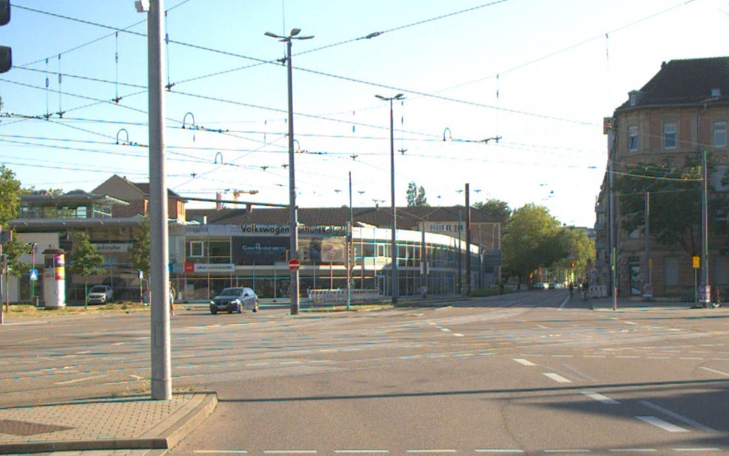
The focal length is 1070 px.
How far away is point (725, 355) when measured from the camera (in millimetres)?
23585

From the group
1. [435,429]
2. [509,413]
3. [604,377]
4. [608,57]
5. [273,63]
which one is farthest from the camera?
[608,57]

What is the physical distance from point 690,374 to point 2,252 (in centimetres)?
5045

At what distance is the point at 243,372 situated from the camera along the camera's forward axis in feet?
62.9

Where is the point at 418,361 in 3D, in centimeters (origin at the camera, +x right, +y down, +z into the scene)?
(110, 258, 2167)

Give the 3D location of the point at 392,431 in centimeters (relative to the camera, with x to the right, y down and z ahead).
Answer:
(31, 213, 1162)

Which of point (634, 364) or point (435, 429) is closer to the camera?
point (435, 429)

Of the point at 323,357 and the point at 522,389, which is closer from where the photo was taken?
the point at 522,389

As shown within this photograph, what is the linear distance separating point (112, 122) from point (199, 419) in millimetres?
15399

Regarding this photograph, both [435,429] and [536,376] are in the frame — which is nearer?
[435,429]

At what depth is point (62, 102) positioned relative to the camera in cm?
2550

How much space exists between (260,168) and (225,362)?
53.9ft

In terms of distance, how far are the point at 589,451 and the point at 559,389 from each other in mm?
6151

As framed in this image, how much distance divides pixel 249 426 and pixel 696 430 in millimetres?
5174

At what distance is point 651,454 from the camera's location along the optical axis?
409 inches

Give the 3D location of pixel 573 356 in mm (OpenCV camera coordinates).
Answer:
(4505, 2637, 22961)

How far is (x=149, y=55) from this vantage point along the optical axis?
13.6 meters

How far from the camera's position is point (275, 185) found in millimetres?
51298

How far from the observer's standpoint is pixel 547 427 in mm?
12373

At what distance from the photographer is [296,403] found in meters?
14.5

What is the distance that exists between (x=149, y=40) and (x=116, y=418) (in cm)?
471

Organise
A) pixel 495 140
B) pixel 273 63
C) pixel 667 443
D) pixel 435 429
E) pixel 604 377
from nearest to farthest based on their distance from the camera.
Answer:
pixel 667 443, pixel 435 429, pixel 604 377, pixel 273 63, pixel 495 140

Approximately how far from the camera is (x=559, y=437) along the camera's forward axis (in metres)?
11.5
